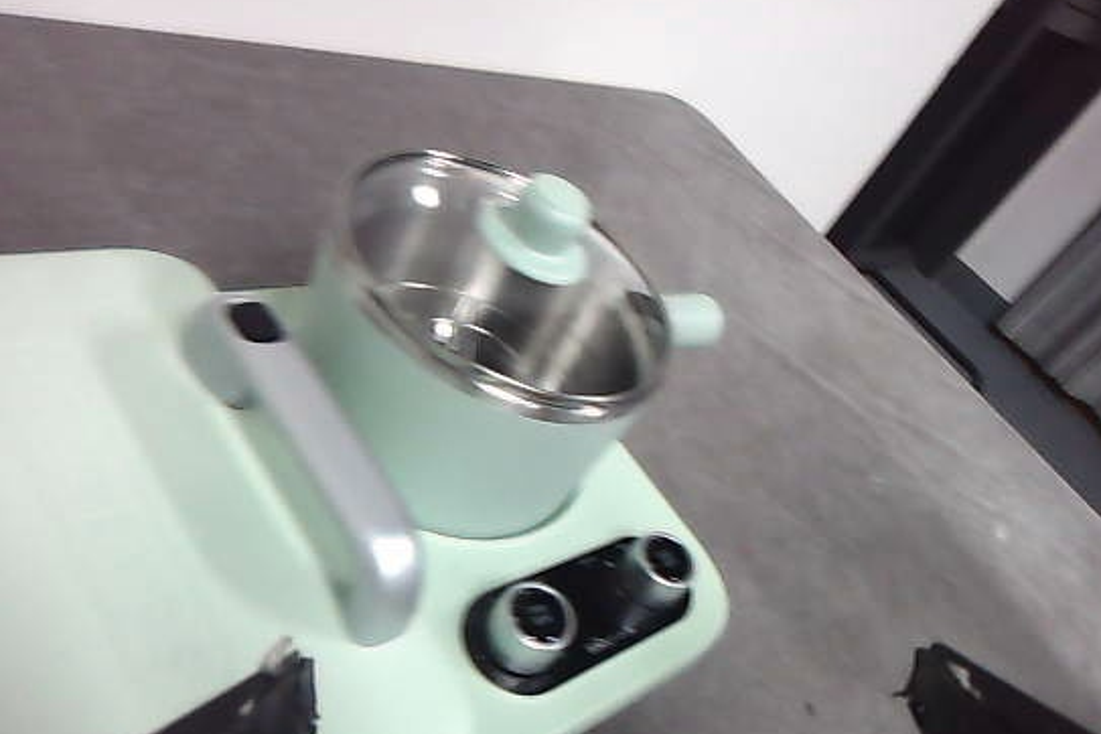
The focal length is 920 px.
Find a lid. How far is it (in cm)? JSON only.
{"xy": [481, 262], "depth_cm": 38.8}
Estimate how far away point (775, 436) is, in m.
0.70
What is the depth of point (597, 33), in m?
0.93
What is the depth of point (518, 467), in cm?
37.7
